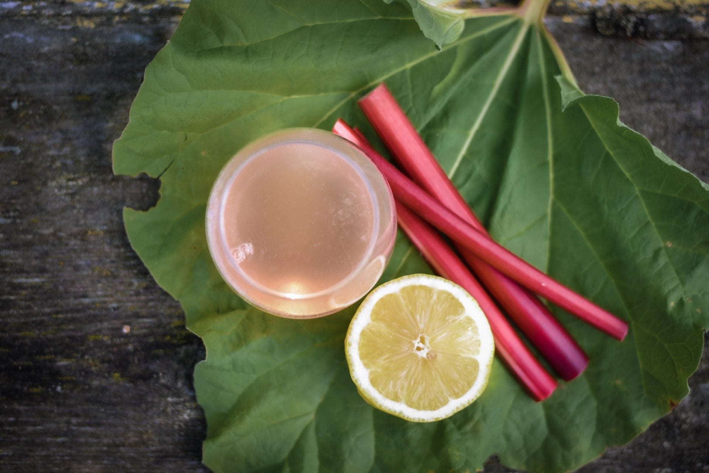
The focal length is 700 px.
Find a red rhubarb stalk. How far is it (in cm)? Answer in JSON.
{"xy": [455, 202], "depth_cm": 31.1}
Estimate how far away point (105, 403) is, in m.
0.337
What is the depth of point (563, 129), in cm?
31.4
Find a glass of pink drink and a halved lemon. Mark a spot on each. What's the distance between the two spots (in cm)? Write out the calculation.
Glass of pink drink: at (301, 223), depth ≈ 27.5 cm
Halved lemon: at (420, 348), depth ≈ 29.8 cm
Difference across the image ≈ 7.2 cm
Depth difference = 29.8 − 27.5 = 2.3 cm
Total distance = √(difference across the image² + depth difference²) = √(7.2² + 2.3²) = 7.6 cm
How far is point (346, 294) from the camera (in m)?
0.280
